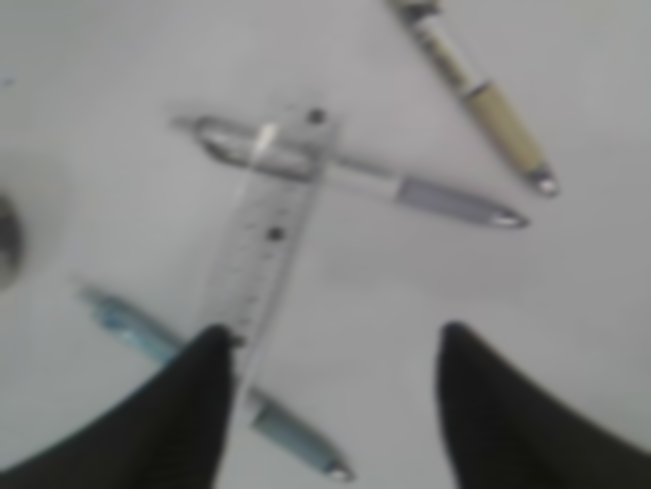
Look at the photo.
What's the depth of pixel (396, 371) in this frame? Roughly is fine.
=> 227 millimeters.
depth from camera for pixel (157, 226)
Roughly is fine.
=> 212 millimeters.
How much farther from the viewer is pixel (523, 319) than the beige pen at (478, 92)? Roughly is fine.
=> 31 millimeters.
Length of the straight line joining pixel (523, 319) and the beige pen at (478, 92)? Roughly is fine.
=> 101 millimeters.
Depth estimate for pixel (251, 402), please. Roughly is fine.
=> 223 millimeters.
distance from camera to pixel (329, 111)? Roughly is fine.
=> 202 millimeters.
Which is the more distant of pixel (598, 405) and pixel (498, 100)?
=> Pixel (598, 405).
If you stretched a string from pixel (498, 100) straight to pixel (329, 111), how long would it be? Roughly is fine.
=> 65 millimeters.
